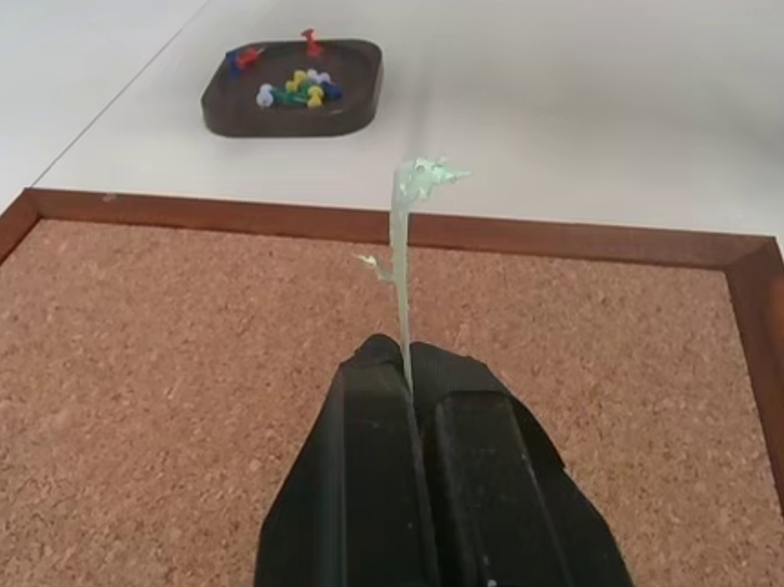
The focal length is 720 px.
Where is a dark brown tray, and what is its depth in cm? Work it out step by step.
Position in the image: (351, 62)
Edge pixels: (206, 90), (378, 86)
Size in pixels = √((378 - 206)² + (90 - 86)²) = 172 px
Physical size ≈ 9.3 cm
Depth = focal length · physical size / size in pixels = 720 · 9.3 / 172 = 38.9 cm
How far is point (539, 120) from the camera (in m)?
0.349
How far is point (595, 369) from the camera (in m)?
0.211
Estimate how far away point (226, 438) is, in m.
0.202
